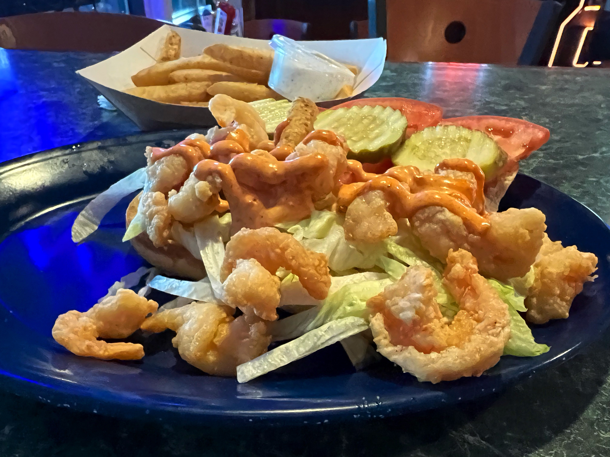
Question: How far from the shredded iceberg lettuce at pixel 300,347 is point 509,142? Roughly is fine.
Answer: About 6 inches

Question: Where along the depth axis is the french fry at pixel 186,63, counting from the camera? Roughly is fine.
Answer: About 15 inches

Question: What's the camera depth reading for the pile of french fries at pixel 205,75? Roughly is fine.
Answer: About 15 inches

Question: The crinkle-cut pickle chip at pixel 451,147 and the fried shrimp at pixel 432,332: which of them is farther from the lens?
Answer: The crinkle-cut pickle chip

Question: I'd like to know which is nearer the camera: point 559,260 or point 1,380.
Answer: Point 1,380

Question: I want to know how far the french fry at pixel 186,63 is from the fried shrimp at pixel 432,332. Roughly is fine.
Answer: About 10 inches

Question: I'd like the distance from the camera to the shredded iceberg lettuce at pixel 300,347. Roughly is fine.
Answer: About 8 inches

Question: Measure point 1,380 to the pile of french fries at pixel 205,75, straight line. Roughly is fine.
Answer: About 9 inches

